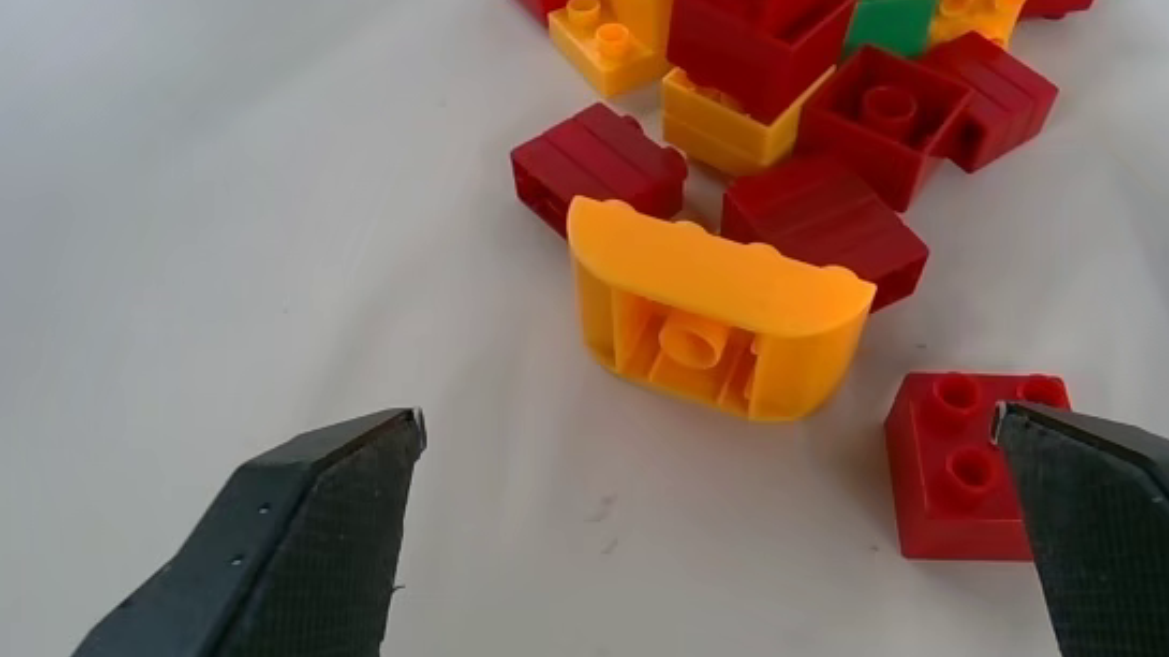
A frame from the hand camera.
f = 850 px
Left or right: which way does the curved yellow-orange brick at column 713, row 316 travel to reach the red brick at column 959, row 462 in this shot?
right
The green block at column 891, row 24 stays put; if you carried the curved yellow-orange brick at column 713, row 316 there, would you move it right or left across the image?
right
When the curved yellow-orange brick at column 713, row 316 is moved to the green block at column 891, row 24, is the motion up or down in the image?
up
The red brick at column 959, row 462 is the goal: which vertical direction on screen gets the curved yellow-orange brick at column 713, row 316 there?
down
